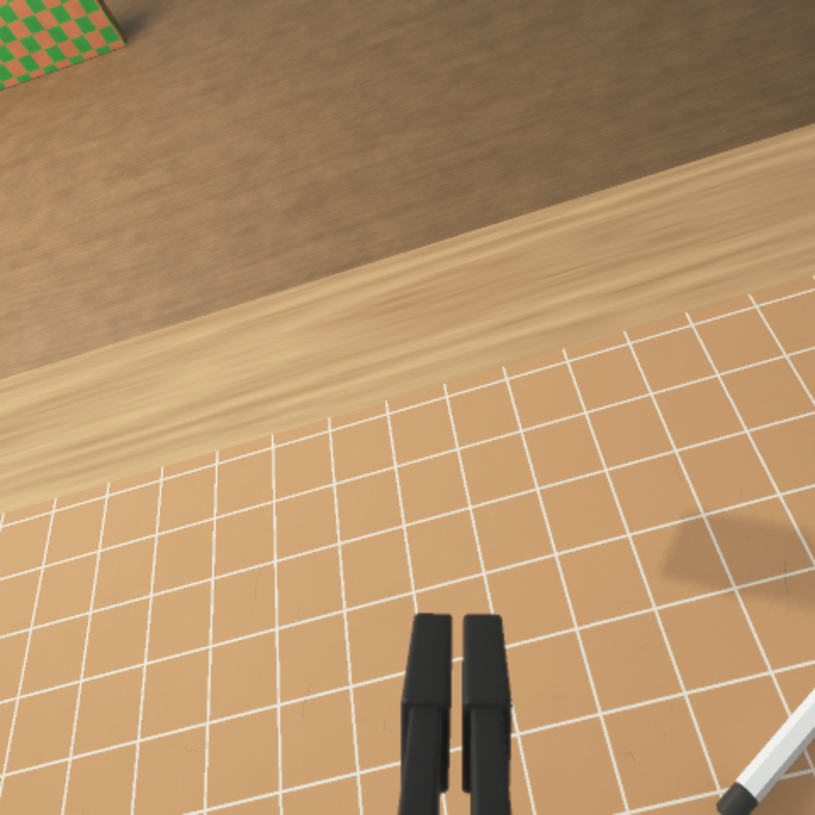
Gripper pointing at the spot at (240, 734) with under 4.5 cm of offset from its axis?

No.

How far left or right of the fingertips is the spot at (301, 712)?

For the spot at (301, 712): 5.3 cm left.

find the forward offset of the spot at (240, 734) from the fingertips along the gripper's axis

The spot at (240, 734): 7.2 cm.

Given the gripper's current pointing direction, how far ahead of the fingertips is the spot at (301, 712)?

The spot at (301, 712): 7.3 cm.

